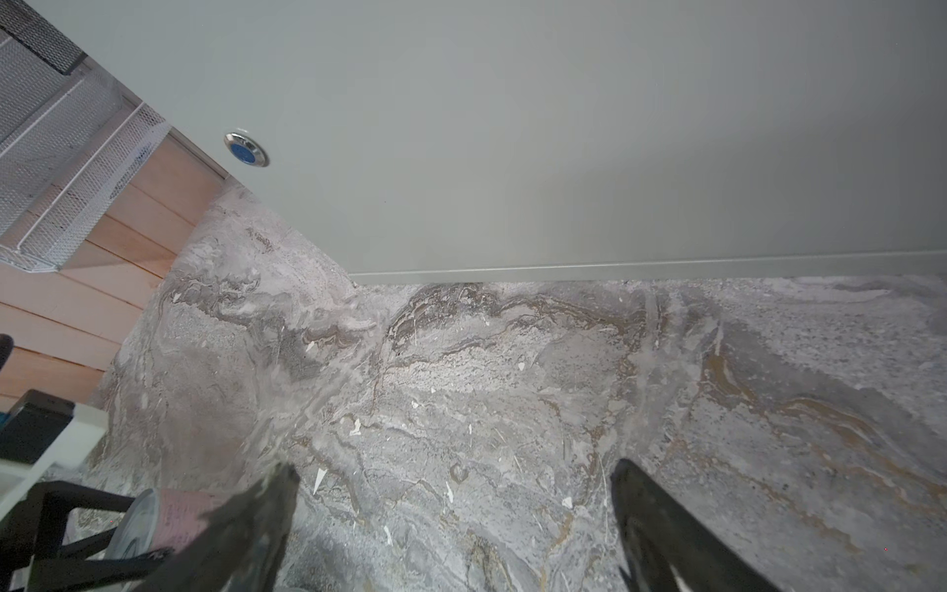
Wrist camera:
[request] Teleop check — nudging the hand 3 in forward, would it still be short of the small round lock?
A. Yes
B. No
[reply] A
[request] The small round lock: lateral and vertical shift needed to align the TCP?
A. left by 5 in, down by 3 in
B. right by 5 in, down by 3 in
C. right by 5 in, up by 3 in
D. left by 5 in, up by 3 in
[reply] D
